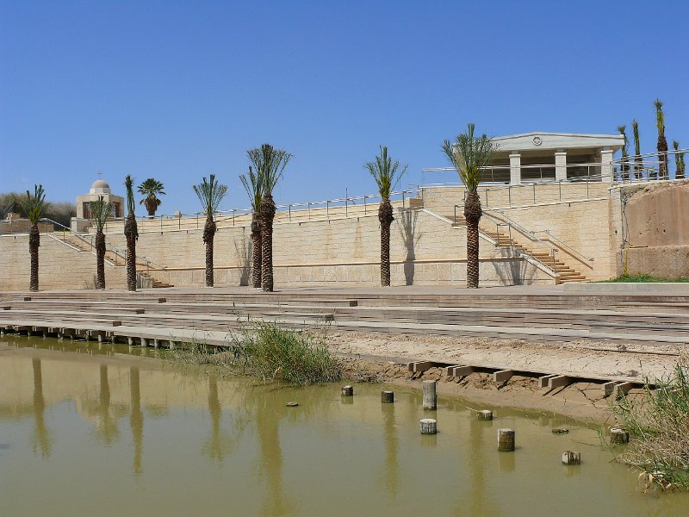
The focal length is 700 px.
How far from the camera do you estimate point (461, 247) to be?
93.0 ft

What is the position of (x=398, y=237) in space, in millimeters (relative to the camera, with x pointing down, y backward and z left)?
(-937, -30984, -2391)

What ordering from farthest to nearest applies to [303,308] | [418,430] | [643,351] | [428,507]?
[303,308], [643,351], [418,430], [428,507]

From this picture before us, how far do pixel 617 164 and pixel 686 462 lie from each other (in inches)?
859

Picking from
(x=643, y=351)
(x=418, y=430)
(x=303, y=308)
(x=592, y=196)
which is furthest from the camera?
(x=592, y=196)

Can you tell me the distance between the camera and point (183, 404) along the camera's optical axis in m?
12.4

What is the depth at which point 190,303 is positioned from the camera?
24469 millimetres

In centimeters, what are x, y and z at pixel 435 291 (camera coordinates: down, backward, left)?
(111, -2339, -305)

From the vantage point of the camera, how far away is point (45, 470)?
8664 mm

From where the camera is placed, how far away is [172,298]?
1017 inches

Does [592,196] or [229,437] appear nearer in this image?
[229,437]

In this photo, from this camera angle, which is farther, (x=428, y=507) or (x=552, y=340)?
(x=552, y=340)

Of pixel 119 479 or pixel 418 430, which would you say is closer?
pixel 119 479

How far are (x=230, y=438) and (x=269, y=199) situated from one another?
20214 millimetres

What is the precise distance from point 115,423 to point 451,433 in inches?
210

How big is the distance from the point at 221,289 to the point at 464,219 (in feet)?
36.9

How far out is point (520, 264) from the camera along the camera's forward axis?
2622 centimetres

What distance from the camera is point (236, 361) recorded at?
14586 millimetres

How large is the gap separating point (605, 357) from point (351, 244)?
2095 centimetres

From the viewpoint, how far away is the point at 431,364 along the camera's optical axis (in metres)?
13.3

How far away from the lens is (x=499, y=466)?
8344 mm

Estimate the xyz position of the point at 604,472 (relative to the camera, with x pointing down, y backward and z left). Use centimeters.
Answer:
(243, -791, -294)

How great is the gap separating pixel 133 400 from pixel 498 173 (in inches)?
1133
